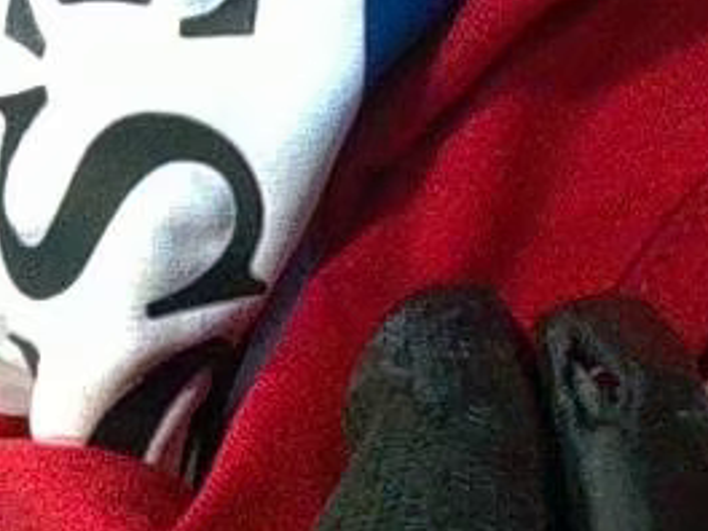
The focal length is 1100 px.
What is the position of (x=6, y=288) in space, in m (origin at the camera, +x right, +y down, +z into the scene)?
(-0.038, 0.003, 0.121)

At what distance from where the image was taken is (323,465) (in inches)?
4.30

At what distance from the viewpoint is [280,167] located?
0.105 m

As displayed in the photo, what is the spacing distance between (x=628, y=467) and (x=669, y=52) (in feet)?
0.166

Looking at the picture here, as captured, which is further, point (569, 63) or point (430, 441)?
point (569, 63)

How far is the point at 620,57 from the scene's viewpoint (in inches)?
4.16

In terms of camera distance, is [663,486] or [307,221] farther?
[307,221]

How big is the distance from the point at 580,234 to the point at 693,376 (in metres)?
0.032

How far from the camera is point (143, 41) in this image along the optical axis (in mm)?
111

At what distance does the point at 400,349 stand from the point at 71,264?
0.045 meters

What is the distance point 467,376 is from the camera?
0.078 m

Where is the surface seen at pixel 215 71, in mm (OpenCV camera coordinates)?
(-13, -19, 107)

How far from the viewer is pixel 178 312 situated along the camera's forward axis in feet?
0.360

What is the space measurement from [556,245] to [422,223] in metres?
0.014

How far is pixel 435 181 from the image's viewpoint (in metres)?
0.110

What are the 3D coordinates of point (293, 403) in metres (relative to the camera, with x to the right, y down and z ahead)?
(-0.006, 0.014, 0.110)

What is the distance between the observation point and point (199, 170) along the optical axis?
0.349 ft

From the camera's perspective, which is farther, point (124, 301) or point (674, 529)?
point (124, 301)

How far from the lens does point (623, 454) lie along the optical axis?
0.070 metres
